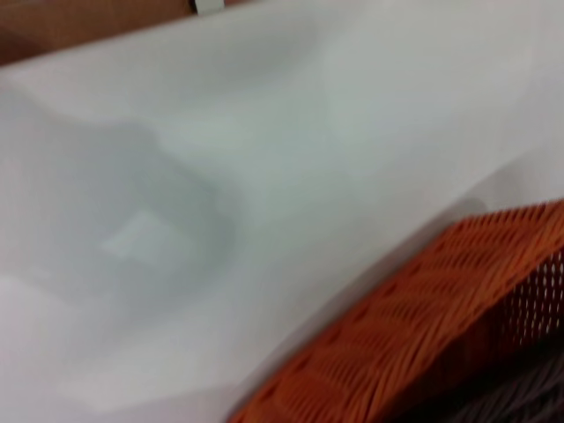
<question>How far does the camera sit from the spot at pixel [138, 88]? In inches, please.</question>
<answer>8.4 inches</answer>
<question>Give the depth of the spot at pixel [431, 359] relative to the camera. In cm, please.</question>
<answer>23.4 centimetres</answer>
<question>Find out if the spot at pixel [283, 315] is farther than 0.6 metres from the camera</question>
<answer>No</answer>
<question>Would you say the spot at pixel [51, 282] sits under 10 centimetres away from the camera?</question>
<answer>No</answer>
